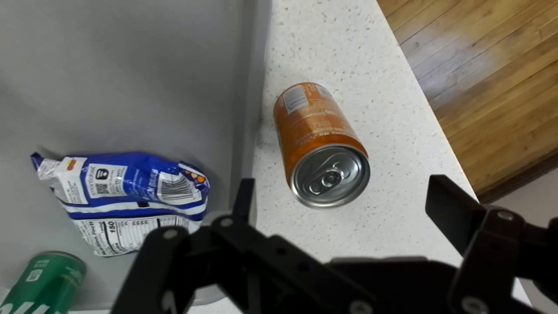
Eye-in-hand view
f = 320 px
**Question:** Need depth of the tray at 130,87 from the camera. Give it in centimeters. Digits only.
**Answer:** 25.6

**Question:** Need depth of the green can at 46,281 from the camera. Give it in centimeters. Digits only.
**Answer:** 31.6

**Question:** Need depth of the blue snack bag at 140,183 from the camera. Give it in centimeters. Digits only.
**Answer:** 26.3

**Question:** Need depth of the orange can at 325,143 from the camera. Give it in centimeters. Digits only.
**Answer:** 19.5

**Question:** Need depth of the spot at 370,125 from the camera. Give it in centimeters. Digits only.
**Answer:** 30.3

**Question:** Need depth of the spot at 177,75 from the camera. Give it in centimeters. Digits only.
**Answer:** 25.5

